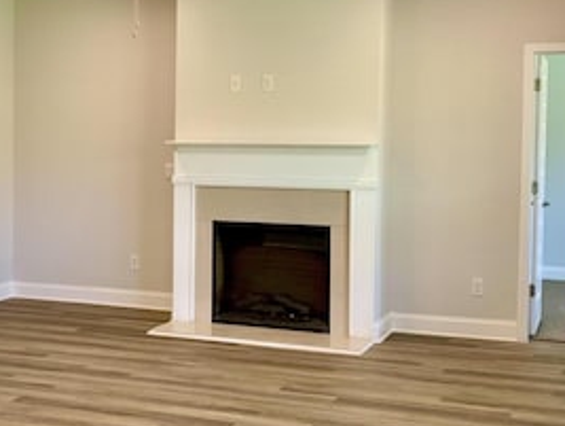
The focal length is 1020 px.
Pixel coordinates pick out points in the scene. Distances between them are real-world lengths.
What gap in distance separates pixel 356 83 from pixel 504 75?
1041 mm

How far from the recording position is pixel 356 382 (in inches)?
238

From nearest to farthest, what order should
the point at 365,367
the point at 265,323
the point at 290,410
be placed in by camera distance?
the point at 290,410
the point at 365,367
the point at 265,323

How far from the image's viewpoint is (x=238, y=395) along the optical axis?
221 inches

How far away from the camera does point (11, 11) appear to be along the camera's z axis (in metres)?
8.42

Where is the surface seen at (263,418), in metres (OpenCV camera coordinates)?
(-0.10, 1.02, 5.16)

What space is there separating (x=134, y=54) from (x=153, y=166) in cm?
94

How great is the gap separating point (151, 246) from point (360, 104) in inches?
86.4

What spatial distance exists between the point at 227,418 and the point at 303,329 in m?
2.40

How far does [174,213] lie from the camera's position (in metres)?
7.71

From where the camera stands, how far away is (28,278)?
8662 mm

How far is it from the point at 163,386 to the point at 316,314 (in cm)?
209

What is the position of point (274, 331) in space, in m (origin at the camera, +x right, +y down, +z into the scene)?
(-0.07, 0.85, 7.42)

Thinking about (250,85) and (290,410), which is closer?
(290,410)

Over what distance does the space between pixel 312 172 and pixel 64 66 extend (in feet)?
8.26

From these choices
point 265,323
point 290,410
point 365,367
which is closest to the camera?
point 290,410

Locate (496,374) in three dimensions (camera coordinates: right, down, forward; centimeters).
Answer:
(126, 96, 640)

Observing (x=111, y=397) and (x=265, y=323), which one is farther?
(x=265, y=323)

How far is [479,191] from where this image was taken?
7490 millimetres

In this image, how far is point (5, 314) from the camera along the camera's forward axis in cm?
779

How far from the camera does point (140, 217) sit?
8302mm

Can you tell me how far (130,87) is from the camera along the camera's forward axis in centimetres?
826
